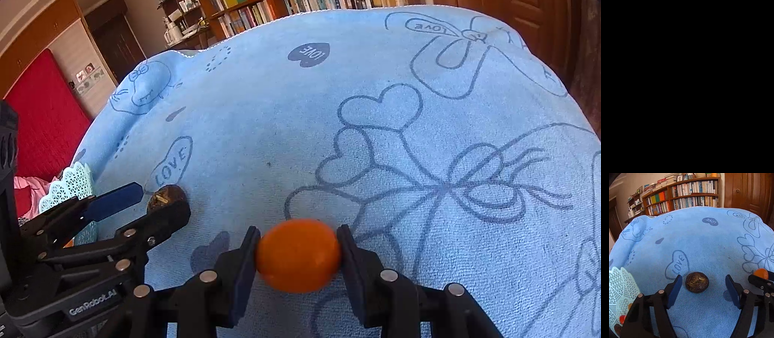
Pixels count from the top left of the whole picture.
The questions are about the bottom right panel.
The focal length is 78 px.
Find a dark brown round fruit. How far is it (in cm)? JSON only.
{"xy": [697, 282], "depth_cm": 12.3}
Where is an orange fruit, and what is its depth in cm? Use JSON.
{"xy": [761, 273], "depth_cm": 12.1}
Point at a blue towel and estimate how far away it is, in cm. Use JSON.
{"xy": [704, 244], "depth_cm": 21.2}
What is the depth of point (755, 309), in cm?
9.7
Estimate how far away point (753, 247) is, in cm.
20.2
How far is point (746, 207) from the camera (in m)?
0.928
